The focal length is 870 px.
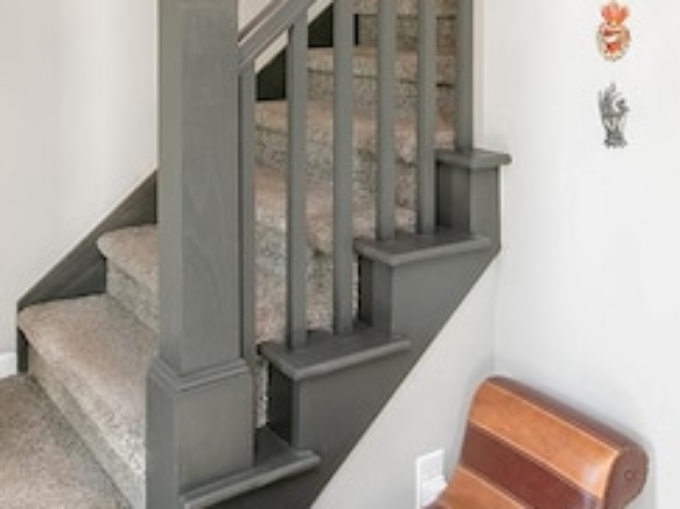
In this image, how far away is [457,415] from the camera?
2.25m

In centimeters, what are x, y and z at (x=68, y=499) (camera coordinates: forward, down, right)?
(221, 55, -62)

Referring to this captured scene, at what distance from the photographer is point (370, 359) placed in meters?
1.98

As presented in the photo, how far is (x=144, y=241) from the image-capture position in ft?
9.14

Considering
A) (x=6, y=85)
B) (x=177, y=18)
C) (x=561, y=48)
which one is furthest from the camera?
(x=6, y=85)

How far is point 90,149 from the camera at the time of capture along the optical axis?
9.45ft

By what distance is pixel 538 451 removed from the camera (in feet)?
6.13

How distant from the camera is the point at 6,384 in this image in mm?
2835

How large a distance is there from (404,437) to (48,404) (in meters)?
1.12

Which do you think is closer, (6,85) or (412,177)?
(412,177)

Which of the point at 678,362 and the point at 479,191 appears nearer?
the point at 678,362

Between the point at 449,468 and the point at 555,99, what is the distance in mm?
954

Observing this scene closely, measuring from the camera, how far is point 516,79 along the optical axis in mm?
2088

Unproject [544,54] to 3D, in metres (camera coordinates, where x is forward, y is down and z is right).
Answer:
(1.99, -0.48, 0.49)

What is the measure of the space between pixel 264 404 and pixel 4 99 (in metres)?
1.35

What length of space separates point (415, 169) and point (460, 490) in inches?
30.2

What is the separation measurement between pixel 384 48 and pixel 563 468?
980 millimetres

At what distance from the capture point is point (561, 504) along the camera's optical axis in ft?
5.89

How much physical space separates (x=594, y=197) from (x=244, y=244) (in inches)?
30.6

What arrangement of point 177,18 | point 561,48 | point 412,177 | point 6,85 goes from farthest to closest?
point 6,85 > point 412,177 > point 561,48 > point 177,18

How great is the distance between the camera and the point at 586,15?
1852mm

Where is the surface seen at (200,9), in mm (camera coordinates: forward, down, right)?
(1645, -471, -265)

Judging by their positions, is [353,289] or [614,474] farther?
[353,289]
